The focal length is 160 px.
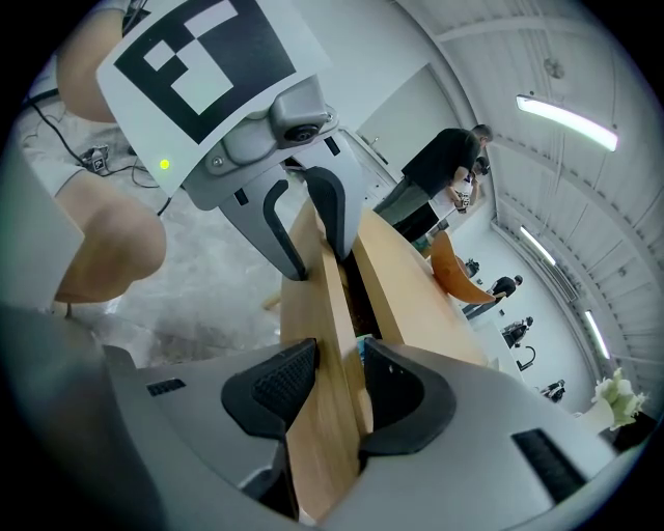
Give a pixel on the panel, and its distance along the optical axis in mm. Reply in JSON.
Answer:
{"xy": [326, 341], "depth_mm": 112}

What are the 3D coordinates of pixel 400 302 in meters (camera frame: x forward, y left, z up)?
(0.140, -0.058, -0.036)

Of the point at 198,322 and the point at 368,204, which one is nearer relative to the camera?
the point at 198,322

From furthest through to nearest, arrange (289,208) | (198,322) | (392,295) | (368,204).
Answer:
(368,204) > (289,208) > (198,322) > (392,295)

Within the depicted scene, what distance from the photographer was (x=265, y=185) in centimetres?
8.7

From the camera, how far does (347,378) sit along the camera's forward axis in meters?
0.09

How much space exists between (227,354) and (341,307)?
1.391 ft

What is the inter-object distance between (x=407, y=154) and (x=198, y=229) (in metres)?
2.85

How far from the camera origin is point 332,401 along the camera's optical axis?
0.308 feet

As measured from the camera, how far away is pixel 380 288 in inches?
5.32

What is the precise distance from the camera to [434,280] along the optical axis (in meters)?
0.33

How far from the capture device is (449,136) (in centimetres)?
91.0

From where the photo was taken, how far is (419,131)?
1843mm

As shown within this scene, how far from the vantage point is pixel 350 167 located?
100 mm

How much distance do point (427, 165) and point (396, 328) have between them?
58.24 inches

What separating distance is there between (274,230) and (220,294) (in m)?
0.47

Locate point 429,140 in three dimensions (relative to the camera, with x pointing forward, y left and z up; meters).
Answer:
(1.960, -1.463, 2.028)

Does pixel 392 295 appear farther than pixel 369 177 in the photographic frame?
No
